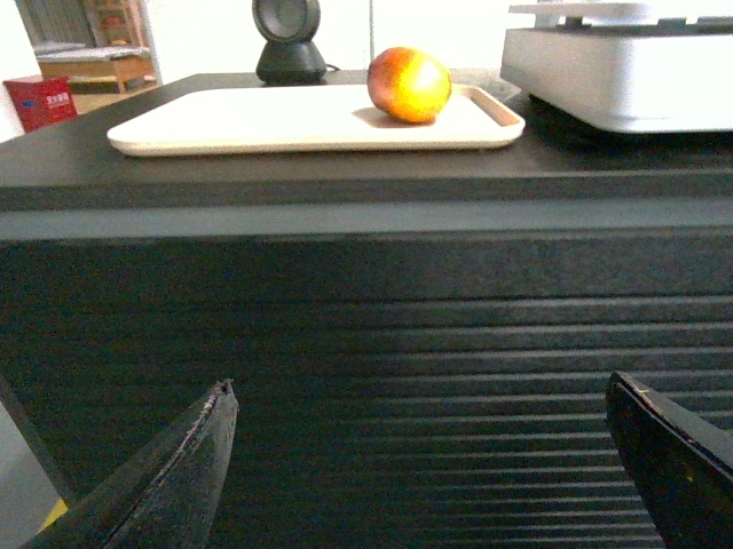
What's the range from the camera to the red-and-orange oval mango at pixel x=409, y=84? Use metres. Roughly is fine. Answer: ~0.36 metres.
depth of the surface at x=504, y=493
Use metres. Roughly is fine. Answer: ~0.40 metres.
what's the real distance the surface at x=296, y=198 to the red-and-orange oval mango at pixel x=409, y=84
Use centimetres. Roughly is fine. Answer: ~15 centimetres.
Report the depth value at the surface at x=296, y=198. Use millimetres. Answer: ~282 millimetres.
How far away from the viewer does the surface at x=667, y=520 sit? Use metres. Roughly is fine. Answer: ~0.08 metres.
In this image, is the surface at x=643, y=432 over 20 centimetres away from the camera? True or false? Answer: False.
